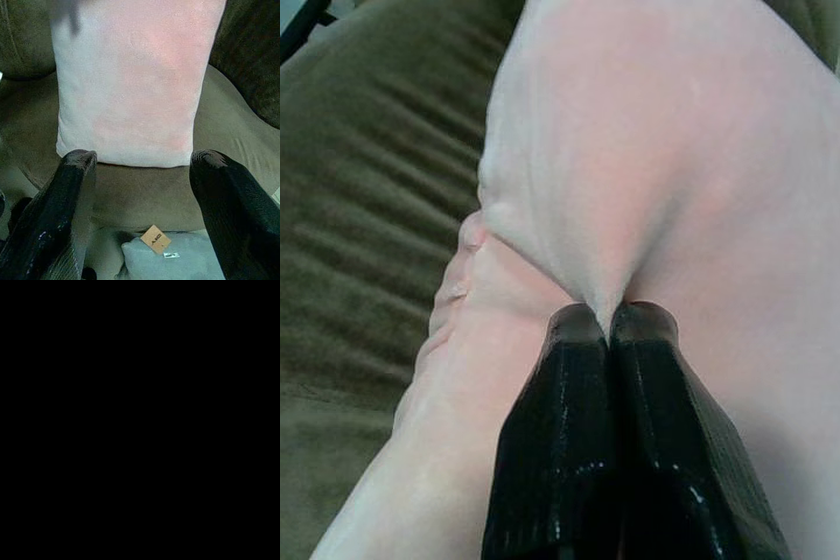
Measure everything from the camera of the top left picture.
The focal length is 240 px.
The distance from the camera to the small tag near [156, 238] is 17.6 in.
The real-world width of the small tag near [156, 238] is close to 1.7 in.
